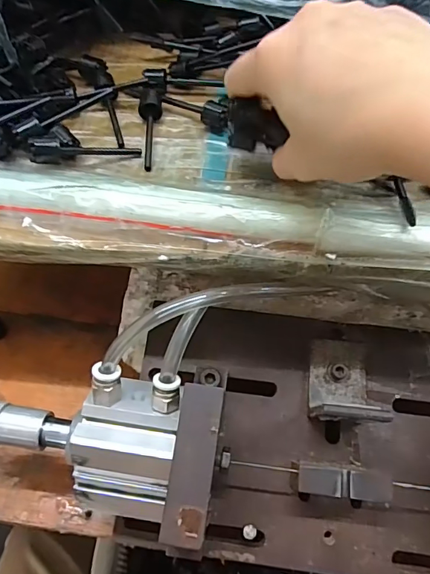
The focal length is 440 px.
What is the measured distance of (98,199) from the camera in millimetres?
227

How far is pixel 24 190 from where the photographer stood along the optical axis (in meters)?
0.230

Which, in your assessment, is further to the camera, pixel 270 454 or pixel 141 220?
pixel 270 454

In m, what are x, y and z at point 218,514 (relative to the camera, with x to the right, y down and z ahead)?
(0.002, 0.134, 0.259)

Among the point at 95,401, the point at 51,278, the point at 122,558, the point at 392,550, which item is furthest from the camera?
the point at 122,558

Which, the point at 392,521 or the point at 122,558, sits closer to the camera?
the point at 392,521

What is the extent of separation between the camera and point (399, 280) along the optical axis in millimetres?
224

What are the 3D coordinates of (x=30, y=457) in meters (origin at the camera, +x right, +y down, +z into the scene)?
(-0.124, 0.115, 0.296)

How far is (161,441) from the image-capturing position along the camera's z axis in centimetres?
21.6

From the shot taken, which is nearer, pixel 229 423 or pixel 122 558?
pixel 229 423

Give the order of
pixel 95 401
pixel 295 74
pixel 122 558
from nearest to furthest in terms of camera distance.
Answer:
pixel 295 74 → pixel 95 401 → pixel 122 558

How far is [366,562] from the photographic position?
249 millimetres

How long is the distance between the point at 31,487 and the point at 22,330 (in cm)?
12.4

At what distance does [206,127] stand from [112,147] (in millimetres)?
62

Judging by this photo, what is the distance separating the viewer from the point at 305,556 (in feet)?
0.825

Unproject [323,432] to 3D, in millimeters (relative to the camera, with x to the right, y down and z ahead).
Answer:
(67, 90, 272)

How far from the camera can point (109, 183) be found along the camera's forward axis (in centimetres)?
23.2

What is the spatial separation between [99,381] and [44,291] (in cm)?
18.2

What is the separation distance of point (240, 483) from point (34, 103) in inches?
10.30

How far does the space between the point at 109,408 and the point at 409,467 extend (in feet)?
0.587

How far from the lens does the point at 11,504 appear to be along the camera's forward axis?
11.16 inches

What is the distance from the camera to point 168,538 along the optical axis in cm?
19.4
